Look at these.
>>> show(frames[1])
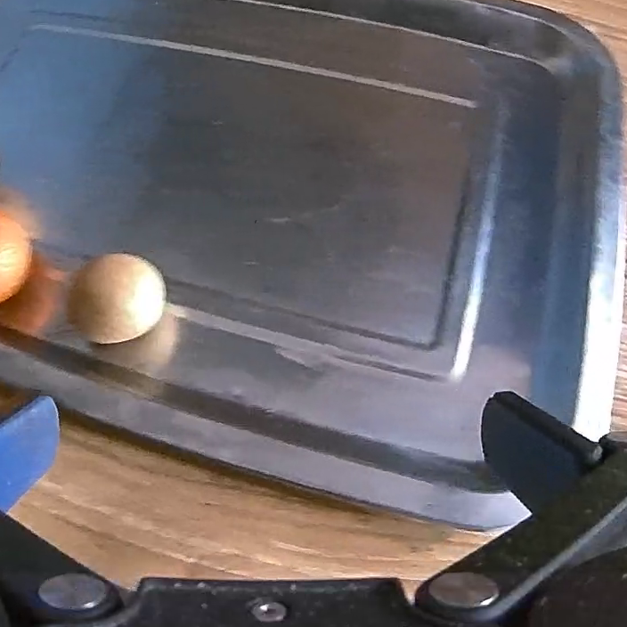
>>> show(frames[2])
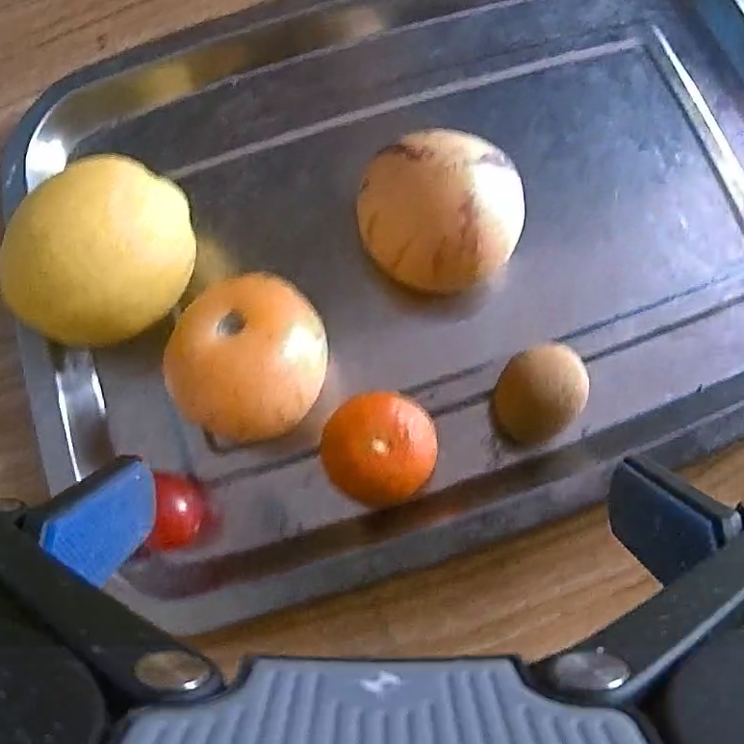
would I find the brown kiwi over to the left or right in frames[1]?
left
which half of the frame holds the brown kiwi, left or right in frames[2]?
right
